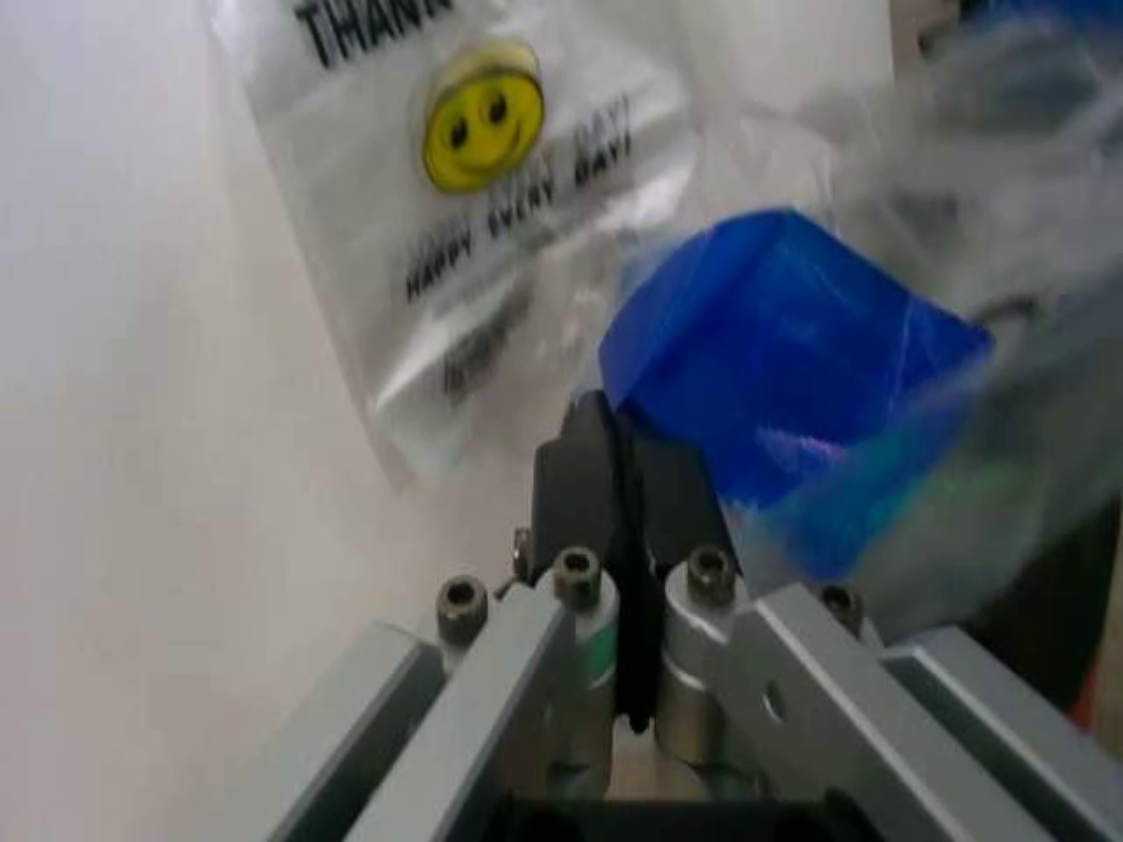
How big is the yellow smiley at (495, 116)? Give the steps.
True size ≈ 9.3 cm
Edges: (427, 116), (544, 116)
Size in the image = 544 − 427 = 117 px
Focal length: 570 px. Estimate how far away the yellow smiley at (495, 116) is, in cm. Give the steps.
Depth = focal length × true size / size in the image = 570 × 9.3 / 117 = 45.3 cm
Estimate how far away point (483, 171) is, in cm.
47.3
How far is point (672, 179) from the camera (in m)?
0.486
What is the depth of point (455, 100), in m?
0.454
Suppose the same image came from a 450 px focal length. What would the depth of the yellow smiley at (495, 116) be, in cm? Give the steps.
Depth = focal length × true size / size in the image = 450 × 9.3 / 117 = 35.8 cm
